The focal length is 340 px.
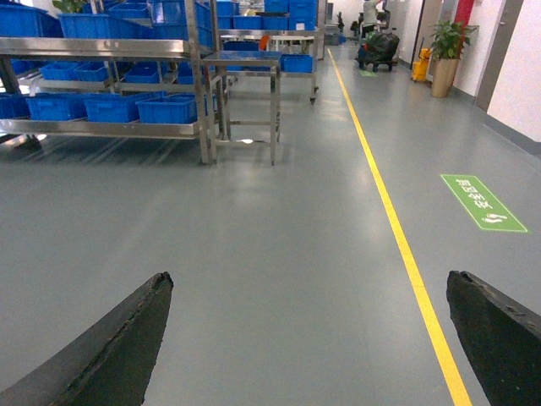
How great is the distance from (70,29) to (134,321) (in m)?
2.77

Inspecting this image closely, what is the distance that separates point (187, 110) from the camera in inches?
95.74

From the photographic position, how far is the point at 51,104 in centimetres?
249.8

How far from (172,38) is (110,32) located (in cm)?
48.3

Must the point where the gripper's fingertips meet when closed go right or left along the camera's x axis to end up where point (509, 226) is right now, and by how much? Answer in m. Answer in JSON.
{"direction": "right", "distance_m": 1.373}

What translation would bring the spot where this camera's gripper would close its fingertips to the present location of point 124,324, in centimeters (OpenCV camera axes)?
(-4.2, 0.3, -2.6)

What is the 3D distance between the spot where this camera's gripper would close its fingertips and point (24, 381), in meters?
0.07

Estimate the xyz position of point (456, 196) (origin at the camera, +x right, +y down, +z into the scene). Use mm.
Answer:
(1230, -91, 2296)

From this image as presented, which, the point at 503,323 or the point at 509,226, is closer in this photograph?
the point at 503,323

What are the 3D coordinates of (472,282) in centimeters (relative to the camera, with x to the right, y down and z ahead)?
(5.5, 2.0, 9.5)

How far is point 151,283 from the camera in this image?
0.09 metres

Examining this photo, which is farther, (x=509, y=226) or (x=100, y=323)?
(x=509, y=226)

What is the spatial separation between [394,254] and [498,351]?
1.75 metres

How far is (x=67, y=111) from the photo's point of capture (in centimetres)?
251.8

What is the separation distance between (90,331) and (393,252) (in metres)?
1.81

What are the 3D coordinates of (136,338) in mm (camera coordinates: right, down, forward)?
(-32, 30, 79)

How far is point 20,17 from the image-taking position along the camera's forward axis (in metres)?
2.19

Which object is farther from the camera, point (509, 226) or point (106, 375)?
point (509, 226)

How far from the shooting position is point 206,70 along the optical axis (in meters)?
2.38

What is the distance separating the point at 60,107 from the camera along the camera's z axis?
2506 millimetres

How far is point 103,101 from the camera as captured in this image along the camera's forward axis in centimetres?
243.4

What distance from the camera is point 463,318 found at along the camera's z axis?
3.64 inches

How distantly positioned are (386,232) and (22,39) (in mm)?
2561

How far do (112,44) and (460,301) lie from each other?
101.15 inches
